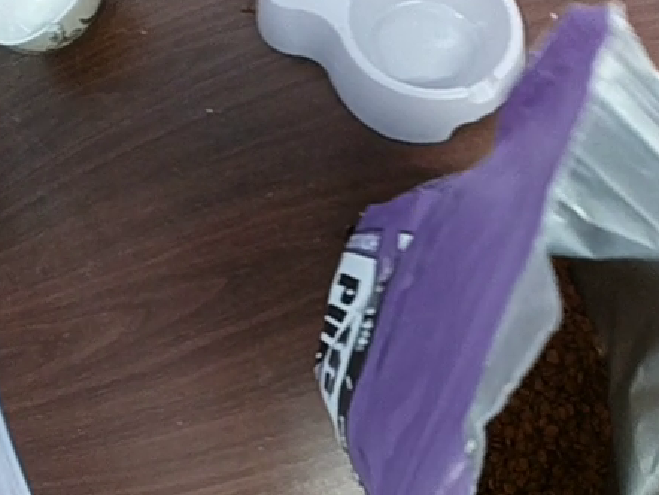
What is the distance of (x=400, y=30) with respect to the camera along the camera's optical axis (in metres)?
0.388

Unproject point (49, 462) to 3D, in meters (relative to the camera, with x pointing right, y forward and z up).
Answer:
(-0.252, 0.371, -0.184)

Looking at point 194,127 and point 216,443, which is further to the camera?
point 194,127

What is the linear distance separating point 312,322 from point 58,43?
1.083 feet

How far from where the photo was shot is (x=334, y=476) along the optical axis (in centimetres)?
35.2

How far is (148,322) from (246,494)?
155 millimetres

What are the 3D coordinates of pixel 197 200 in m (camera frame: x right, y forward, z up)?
(-0.104, 0.387, 0.037)

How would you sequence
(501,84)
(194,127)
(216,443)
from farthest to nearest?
(194,127)
(216,443)
(501,84)

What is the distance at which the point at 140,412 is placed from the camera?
1.214 ft

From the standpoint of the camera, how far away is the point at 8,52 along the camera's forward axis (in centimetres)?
42.4

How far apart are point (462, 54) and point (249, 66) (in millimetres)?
175

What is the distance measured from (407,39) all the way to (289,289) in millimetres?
223

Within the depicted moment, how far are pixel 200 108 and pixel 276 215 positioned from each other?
0.114 meters

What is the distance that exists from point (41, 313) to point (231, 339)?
0.179 m

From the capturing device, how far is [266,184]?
15.13 inches

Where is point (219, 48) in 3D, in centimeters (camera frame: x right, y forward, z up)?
(-9.5, 40.3, 17.0)

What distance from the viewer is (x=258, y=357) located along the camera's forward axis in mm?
369

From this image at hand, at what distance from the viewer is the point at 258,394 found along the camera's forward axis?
0.365 metres

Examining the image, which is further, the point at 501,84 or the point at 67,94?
the point at 67,94

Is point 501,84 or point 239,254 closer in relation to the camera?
point 501,84

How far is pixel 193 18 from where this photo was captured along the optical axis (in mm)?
409

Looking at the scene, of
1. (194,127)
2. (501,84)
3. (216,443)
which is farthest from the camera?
(194,127)

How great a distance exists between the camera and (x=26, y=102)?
0.414 meters
